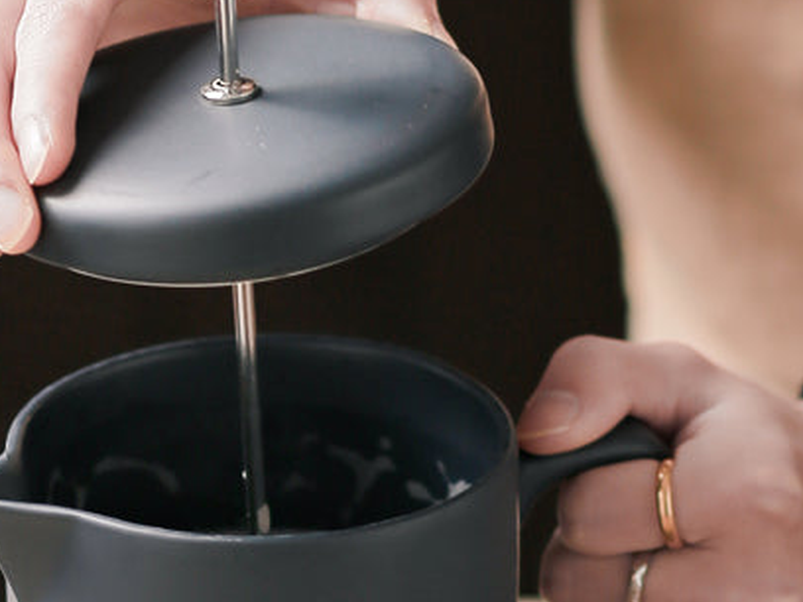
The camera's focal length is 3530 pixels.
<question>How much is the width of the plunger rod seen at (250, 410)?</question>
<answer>0.4 cm</answer>
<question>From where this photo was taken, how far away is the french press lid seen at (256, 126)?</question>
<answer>73.2 cm</answer>
